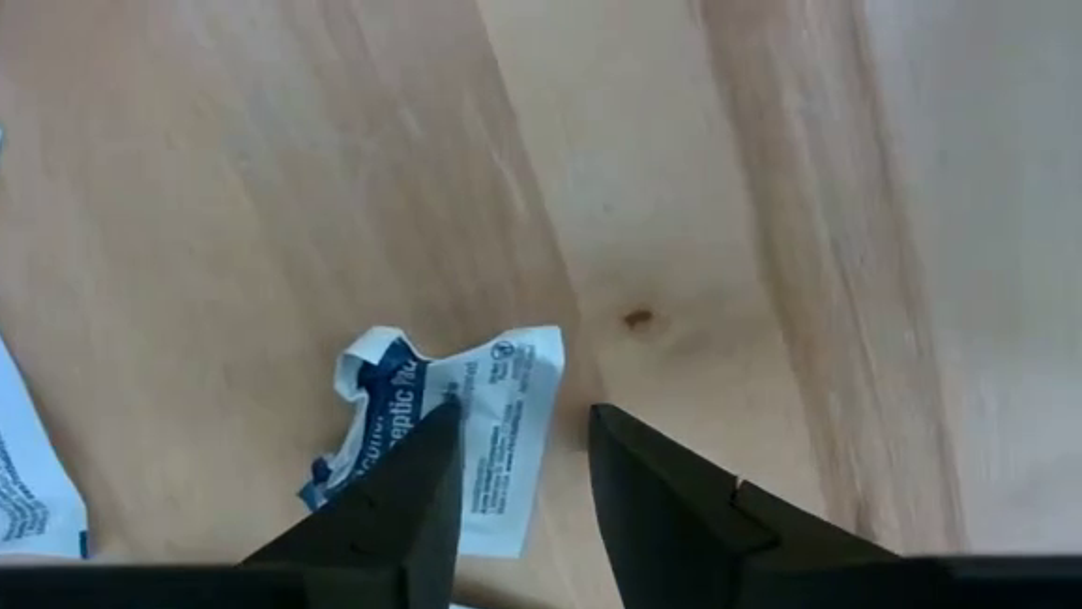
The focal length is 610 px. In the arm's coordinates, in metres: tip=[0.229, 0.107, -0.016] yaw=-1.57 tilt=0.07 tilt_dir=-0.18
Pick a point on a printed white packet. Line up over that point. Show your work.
Printed white packet: at (502, 375)
Spot straight below the gripper: (539, 434)
Error right in the image ≈ -0.007 m
Error up in the image ≈ 0.012 m
Image right, in the arm's axes = (cos(yaw), sin(yaw)) = (cos(-1.57), sin(-1.57)) = (0.001, -1.000)
Image up, in the arm's axes = (-sin(yaw), cos(yaw)) = (1.000, 0.001)
Move = error right × image right + error up × image up = -0.007 × (0.001, -1.000) + 0.012 × (1.000, 0.001) = (0.012, 0.007) m
Target = tip + move = (0.229, 0.107) + (0.012, 0.007) = (0.241, 0.114) m
Length of the move = √(0.012² + 0.007²) = 0.014 m
Lined up before the move (within 0.02 m)? 0.014 < 0.02, so yes
